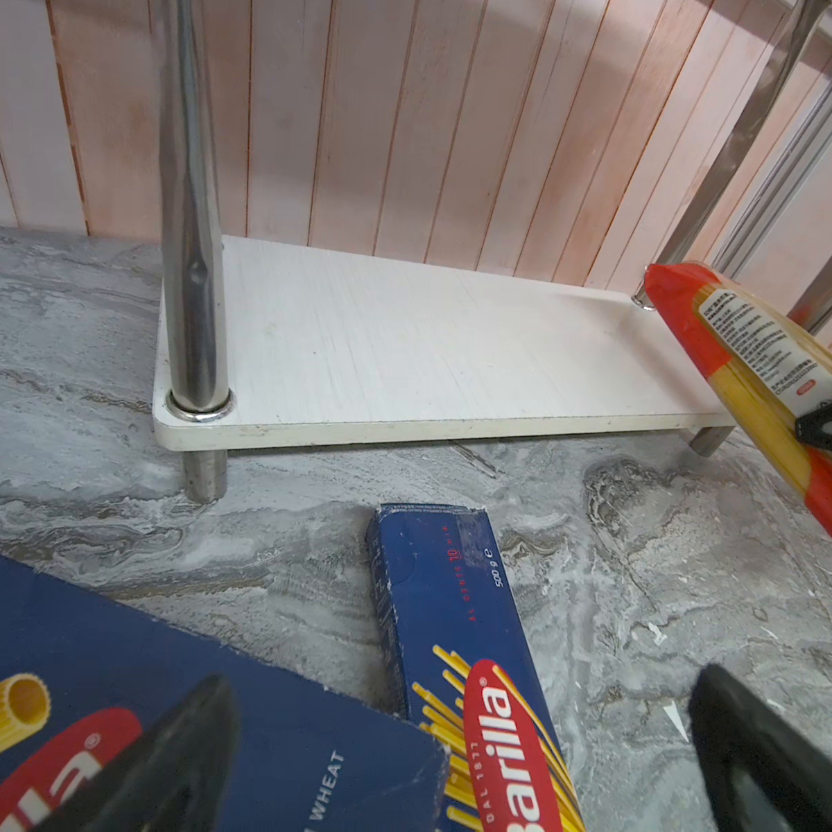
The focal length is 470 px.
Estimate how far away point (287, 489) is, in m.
0.295
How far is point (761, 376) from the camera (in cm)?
34.7
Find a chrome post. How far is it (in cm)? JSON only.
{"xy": [191, 229], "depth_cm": 17.7}
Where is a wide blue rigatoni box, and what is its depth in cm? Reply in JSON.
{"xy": [43, 671], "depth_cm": 14.1}
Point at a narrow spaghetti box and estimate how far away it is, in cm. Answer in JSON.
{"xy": [455, 643], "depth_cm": 21.8}
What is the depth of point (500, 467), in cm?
37.1
